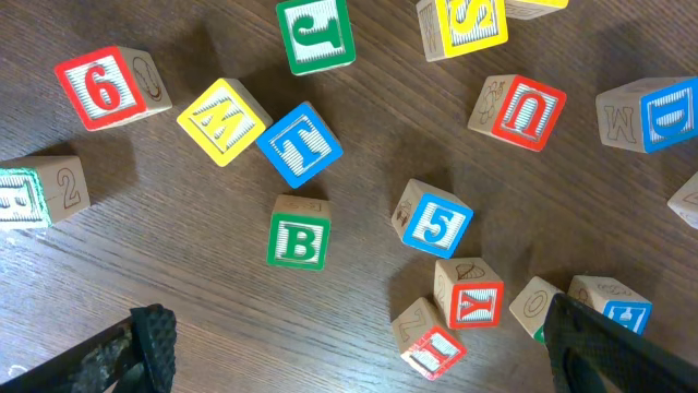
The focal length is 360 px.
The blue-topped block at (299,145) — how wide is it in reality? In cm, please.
Best guess: 3.1 centimeters.
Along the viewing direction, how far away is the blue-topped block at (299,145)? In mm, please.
169 millimeters, roughly.
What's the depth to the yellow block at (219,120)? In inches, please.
Close to 6.4 inches.
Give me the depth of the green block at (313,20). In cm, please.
The green block at (313,20) sits about 15.3 centimeters away.
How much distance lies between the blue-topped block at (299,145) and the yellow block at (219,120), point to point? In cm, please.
I'd say 3.8 centimeters.
